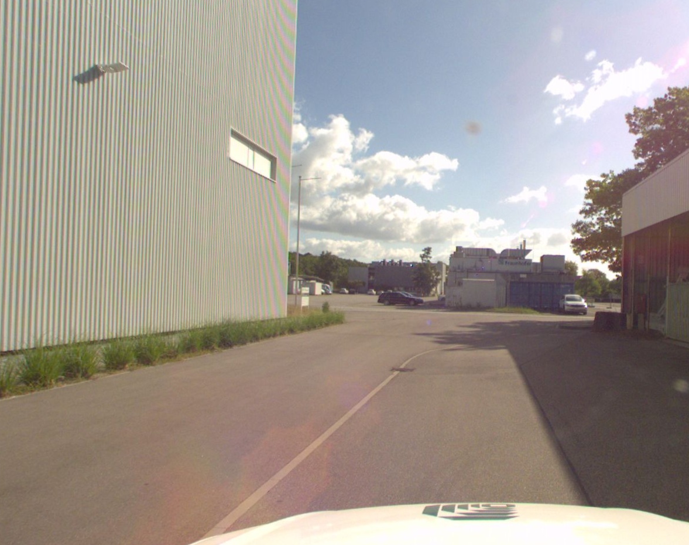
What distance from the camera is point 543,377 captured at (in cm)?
967

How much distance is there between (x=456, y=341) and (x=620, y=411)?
11.2m

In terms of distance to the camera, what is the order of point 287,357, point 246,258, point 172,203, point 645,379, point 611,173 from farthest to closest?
point 611,173, point 246,258, point 172,203, point 287,357, point 645,379

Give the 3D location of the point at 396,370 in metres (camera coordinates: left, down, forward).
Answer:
(-1.18, 2.02, 11.89)

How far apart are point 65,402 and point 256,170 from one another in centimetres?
1551

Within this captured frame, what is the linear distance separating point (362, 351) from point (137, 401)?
24.0 ft

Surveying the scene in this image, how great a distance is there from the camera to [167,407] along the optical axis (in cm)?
787

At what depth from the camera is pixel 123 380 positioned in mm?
9888

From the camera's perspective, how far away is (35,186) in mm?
12140

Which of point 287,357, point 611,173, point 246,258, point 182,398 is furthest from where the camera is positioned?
point 611,173

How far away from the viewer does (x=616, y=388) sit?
27.3 feet

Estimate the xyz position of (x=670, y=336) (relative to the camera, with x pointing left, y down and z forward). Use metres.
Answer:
(-10.57, 2.02, 16.57)

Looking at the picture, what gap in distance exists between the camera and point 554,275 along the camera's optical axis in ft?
162

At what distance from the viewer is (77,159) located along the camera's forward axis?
13316 millimetres

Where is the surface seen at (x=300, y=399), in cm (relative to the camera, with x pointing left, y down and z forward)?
(54, 183, 853)

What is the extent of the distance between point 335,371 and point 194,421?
178 inches

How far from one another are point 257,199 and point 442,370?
12.8 metres

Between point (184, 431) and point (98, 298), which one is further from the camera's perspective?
point (98, 298)

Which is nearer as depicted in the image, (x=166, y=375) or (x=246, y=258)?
(x=166, y=375)

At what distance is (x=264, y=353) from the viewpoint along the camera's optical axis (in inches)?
551

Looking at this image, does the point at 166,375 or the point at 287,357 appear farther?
the point at 287,357

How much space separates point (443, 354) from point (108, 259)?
8054mm

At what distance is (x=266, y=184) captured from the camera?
23.2m
